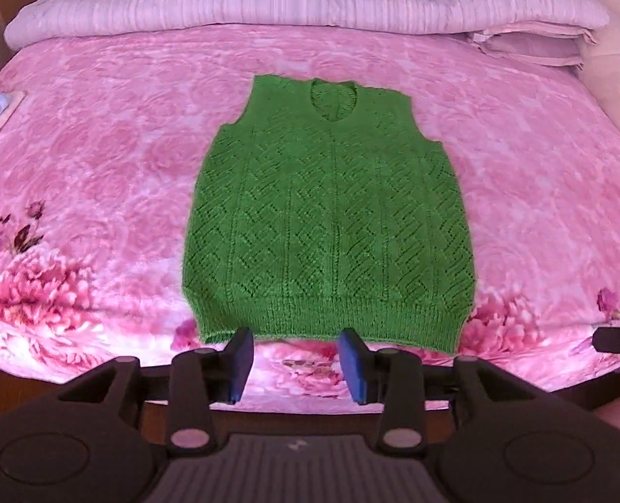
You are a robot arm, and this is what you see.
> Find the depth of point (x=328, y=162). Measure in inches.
22.1 inches
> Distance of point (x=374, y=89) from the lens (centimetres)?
69.4 centimetres
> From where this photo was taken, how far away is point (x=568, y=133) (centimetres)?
71.3 centimetres
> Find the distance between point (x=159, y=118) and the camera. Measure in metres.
0.639 metres
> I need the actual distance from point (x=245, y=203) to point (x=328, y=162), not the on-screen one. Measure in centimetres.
15.0 centimetres
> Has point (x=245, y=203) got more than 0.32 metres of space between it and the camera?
yes
